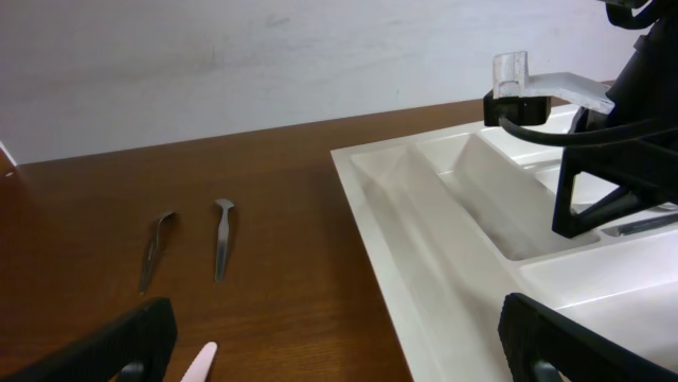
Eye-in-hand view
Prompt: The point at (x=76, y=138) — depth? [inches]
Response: around 23.2 in

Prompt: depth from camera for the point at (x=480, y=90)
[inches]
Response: around 23.7 in

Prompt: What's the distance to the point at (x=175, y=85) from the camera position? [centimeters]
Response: around 55.8 cm

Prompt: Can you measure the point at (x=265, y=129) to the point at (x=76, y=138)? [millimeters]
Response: around 326 mm

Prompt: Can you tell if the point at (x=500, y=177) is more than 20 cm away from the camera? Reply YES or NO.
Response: YES

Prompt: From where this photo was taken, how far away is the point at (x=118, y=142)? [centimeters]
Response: around 60.0 cm

